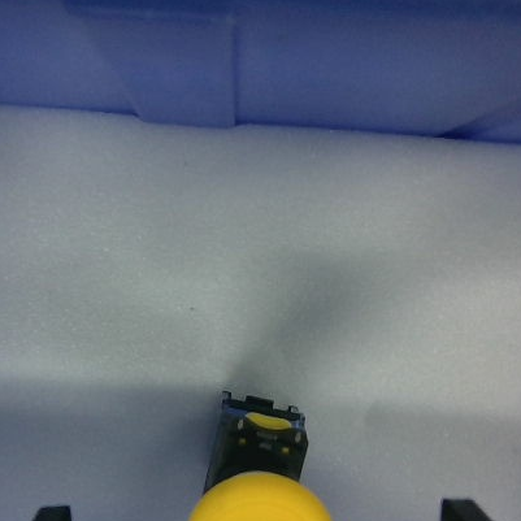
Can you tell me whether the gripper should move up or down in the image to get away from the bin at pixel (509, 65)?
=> down
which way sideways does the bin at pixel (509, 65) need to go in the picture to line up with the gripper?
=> left
